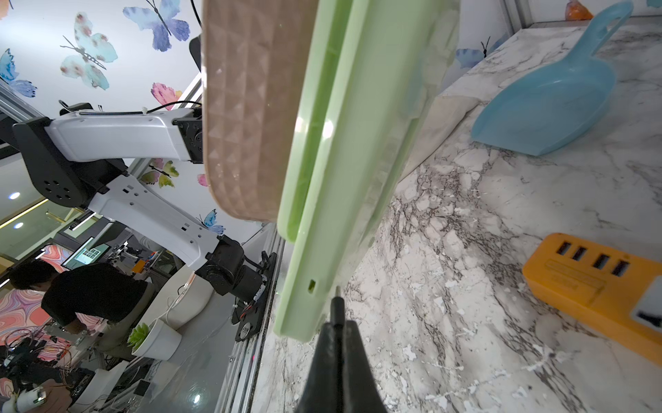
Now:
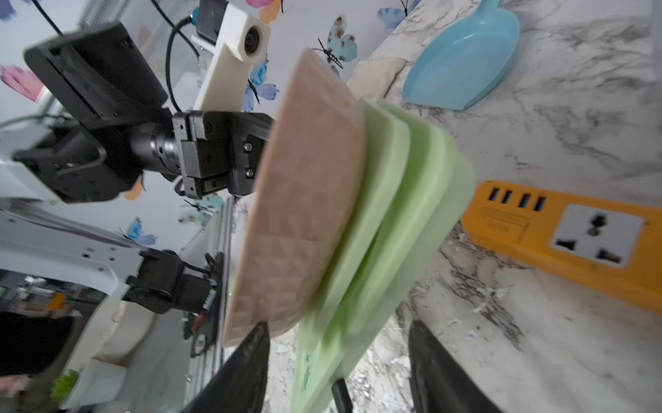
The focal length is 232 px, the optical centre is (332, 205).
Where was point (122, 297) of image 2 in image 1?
[195, 271]
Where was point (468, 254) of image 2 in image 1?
[526, 307]
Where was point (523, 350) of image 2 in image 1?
out of view
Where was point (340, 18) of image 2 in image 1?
hidden
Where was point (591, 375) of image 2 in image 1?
out of view
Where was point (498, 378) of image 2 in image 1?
out of view
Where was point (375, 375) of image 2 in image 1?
[406, 405]
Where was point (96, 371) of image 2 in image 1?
[160, 331]
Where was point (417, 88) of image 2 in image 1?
[488, 128]
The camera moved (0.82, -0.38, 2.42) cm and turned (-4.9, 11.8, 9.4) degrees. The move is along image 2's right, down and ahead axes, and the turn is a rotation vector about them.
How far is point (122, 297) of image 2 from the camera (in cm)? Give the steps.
Same point in image 1: (195, 271)
Lens distortion: small
Without the rotation = (195, 271) rotated by (4.9, -11.8, -9.4) degrees = (140, 287)
Shift in x = 140 - 122 = 18 px
Pixels from centre = 140 - 332 = -192 px
Depth = (focal length * move right - pixels from centre * move ahead) / shift = (232 * 0.82 - (-192) * 2.42) / 18 = (190.24 - (-464.64)) / 18 = 654.88 / 18 = 36.4 cm
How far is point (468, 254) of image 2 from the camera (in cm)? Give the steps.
Same point in image 1: (526, 307)
Lens distortion: small
Without the rotation = (526, 307) rotated by (4.9, -11.8, -9.4) degrees = (462, 248)
Shift in x = 462 - 468 = -6 px, too small to triangulate
Estimated depth: about 21.8 cm
